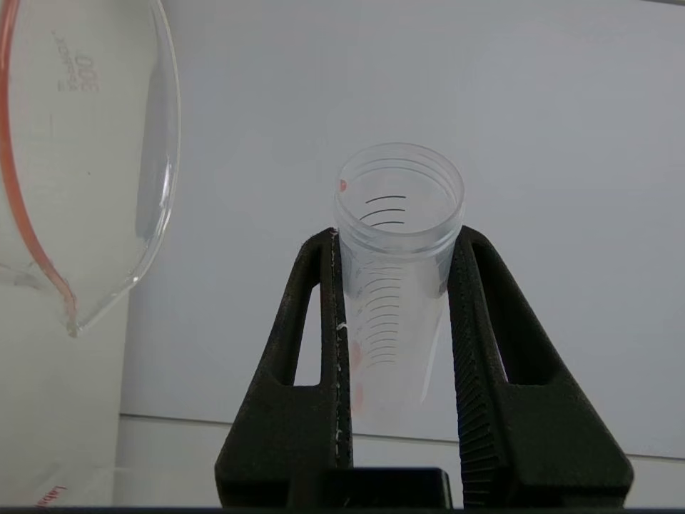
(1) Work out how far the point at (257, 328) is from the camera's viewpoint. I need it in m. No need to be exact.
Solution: About 0.40 m.
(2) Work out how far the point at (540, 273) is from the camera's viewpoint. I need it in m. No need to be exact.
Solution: About 0.40 m.
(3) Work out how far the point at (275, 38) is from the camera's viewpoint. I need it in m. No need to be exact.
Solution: About 0.39 m.
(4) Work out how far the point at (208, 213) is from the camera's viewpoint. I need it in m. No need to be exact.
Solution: About 0.39 m.
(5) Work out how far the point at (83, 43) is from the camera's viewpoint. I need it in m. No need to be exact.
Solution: About 0.28 m.
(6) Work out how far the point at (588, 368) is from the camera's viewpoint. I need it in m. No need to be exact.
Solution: About 0.40 m.
